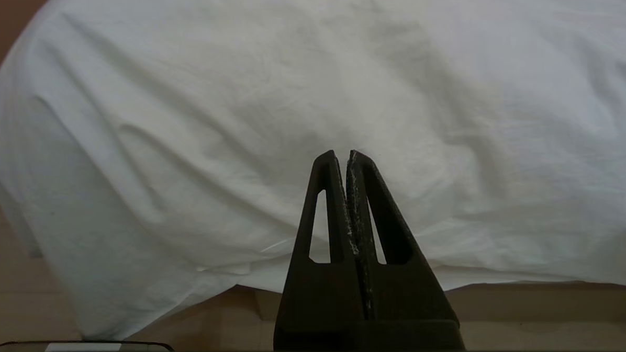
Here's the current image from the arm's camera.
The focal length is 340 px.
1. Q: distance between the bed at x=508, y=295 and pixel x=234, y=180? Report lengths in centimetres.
about 60 centimetres
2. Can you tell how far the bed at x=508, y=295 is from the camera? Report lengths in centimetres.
about 63 centimetres
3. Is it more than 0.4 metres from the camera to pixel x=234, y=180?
no
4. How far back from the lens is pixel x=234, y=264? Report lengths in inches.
about 16 inches
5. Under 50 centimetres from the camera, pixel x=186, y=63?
yes
